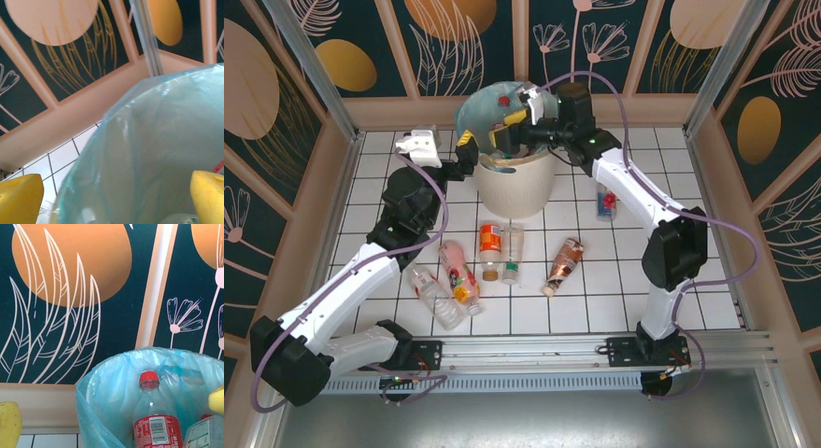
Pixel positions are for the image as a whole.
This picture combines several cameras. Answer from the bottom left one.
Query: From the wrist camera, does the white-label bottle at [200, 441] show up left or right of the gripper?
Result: right
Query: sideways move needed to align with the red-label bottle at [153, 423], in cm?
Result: right 3.6
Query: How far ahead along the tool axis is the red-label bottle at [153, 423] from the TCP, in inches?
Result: 5.8
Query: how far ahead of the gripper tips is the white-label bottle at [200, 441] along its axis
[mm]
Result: 120
